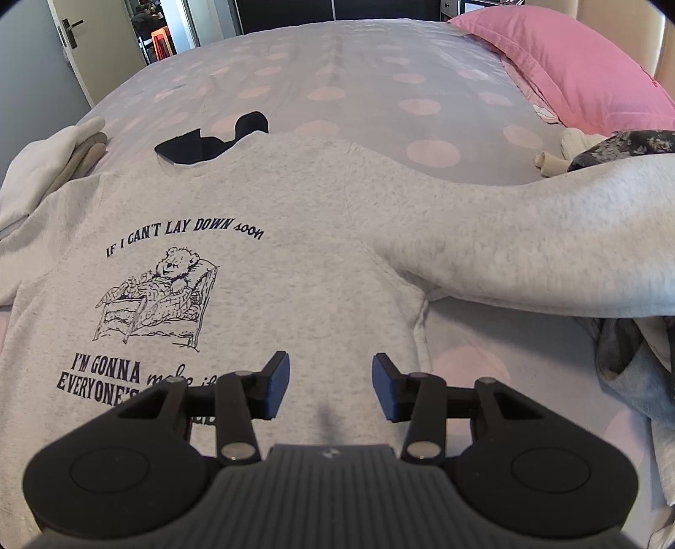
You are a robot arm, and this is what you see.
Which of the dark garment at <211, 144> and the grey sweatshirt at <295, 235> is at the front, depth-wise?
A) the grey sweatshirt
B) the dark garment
A
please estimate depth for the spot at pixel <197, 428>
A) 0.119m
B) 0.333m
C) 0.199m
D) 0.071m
C
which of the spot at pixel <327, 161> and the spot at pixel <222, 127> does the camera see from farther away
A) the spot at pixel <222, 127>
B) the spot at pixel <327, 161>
A
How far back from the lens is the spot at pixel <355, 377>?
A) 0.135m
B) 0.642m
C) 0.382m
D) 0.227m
D
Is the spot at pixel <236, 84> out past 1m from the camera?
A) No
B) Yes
A
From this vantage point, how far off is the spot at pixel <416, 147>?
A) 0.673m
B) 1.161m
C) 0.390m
C
